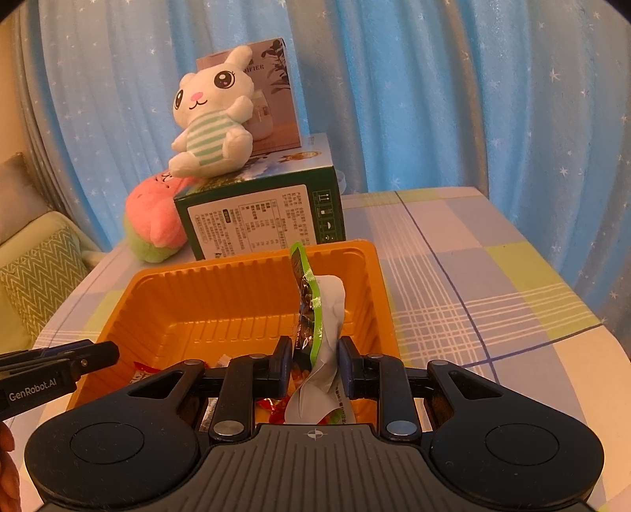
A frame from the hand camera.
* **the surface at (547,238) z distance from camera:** 54.5 centimeters.
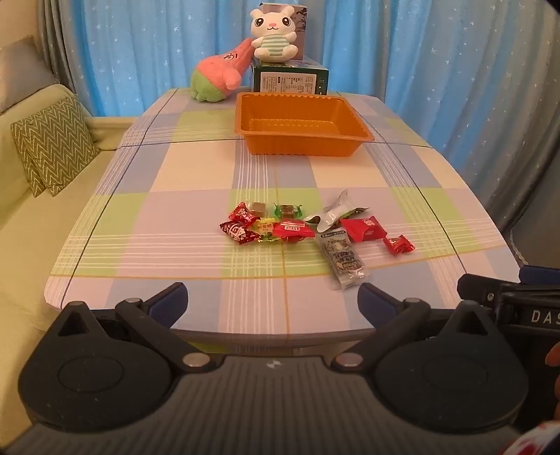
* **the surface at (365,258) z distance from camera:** 34.5 centimeters.
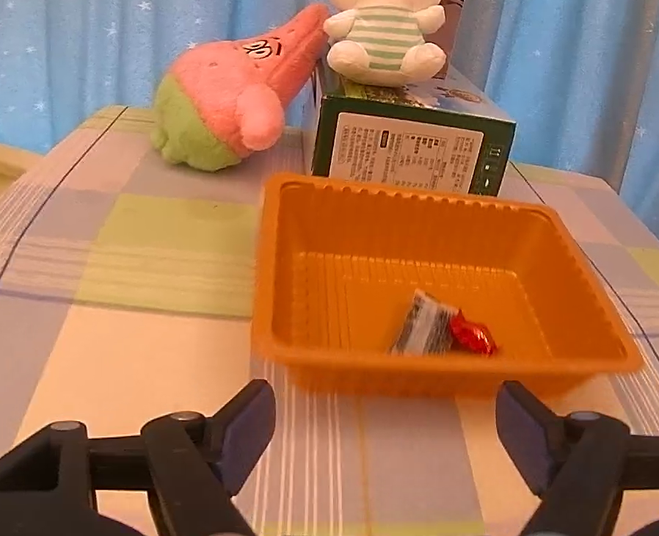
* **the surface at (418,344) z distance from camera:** 39.3 centimeters.
